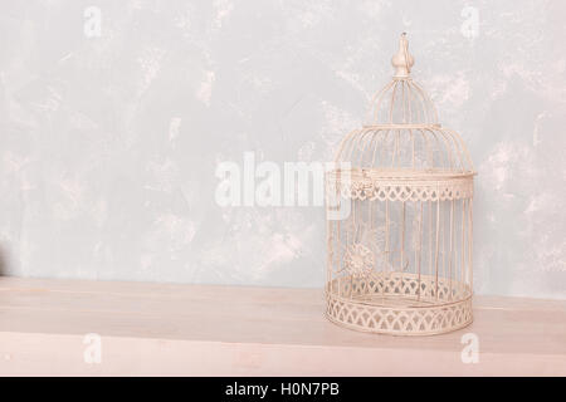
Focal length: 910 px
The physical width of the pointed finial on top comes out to 1 inch.
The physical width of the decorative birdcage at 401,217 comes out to 7 inches.
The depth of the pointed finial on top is 44 inches.
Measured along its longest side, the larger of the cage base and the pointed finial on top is the cage base.
